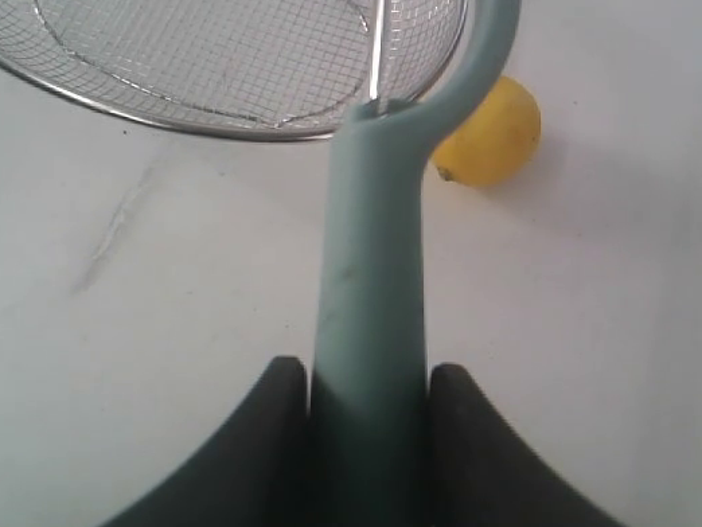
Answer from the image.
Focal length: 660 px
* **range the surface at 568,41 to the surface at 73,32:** 12.1 in
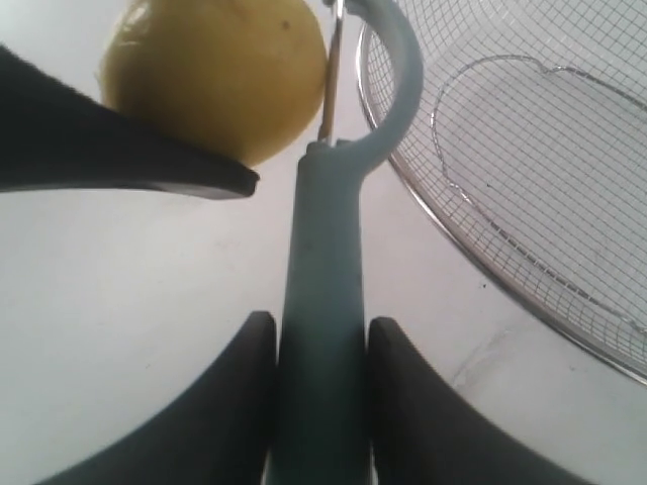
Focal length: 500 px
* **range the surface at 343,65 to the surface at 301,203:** 9.0 in
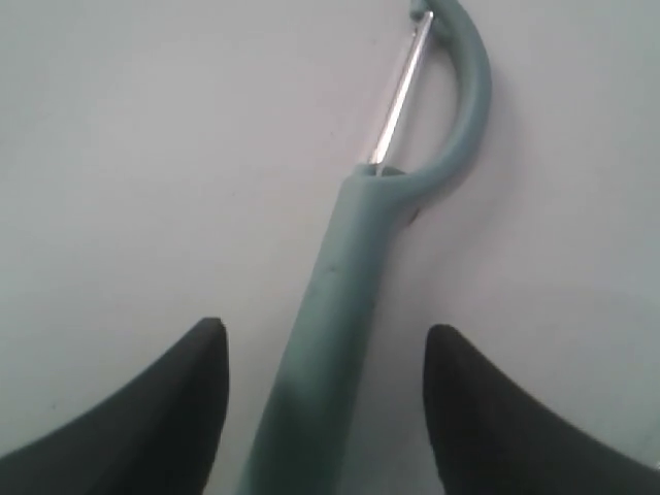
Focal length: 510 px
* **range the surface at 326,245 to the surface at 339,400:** 1.6 in
